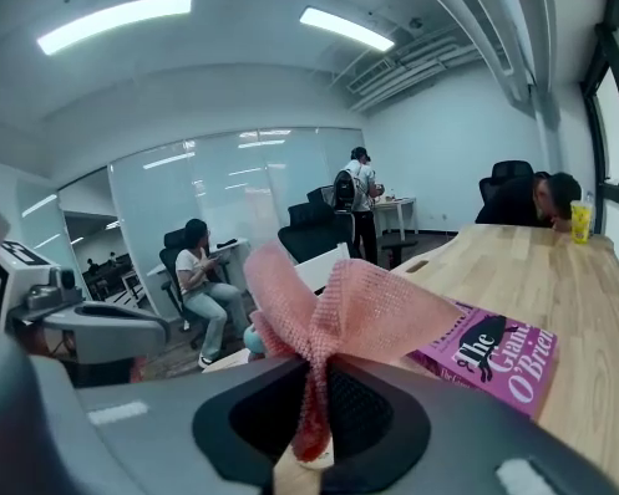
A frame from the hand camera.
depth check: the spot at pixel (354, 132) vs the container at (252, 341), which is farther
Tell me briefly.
The spot at pixel (354, 132), by depth.
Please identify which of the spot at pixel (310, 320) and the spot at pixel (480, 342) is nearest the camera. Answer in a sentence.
The spot at pixel (310, 320) is the nearer one.
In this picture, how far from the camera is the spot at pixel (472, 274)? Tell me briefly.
Depth: 426 mm.
